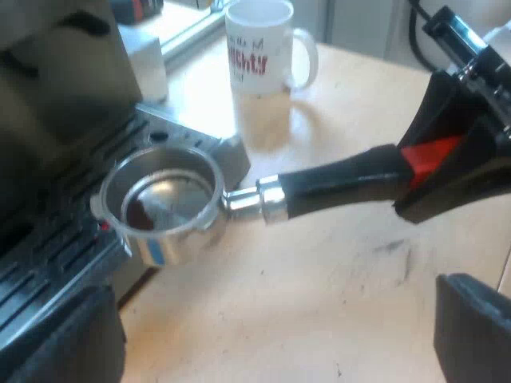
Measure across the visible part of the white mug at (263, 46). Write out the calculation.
Real span ≈ 10.3 cm
Opposite edges: (228, 49), (314, 42)
Span in the image = √((314 - 228)² + (49 - 42)²) = 86 px
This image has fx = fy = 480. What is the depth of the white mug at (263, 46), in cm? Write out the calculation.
Distance = focal length × real span / span in the image = 480 × 10.3 / 86 = 57.5 cm
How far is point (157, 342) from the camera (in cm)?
37.0
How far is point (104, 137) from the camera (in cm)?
45.8
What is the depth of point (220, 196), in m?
0.259
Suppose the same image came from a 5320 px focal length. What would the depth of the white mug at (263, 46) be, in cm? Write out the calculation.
Distance = focal length × real span / span in the image = 5320 × 10.3 / 86 = 637.2 cm
